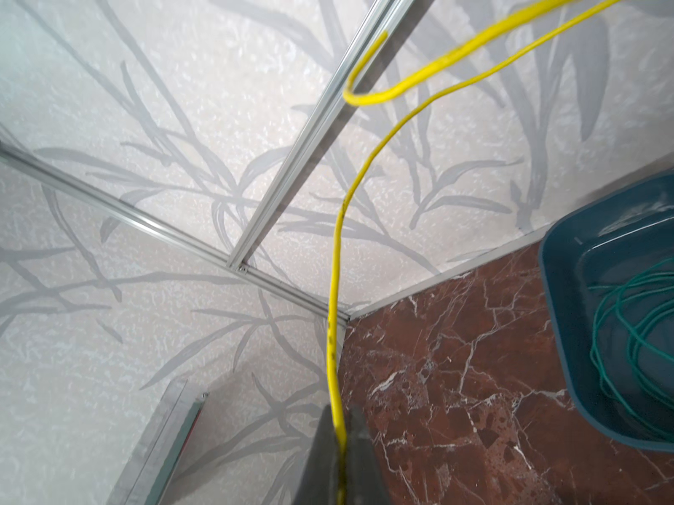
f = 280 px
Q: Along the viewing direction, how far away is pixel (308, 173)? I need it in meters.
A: Depth: 0.522 meters.
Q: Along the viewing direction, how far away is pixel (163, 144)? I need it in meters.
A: Depth: 0.547 meters.
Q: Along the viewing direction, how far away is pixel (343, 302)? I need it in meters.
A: Depth: 0.890 meters.
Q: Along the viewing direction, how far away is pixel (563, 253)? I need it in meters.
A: Depth: 0.379 meters.
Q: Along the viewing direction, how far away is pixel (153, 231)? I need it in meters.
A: Depth: 0.746 meters.
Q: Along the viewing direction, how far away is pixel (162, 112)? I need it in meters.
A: Depth: 0.491 meters.
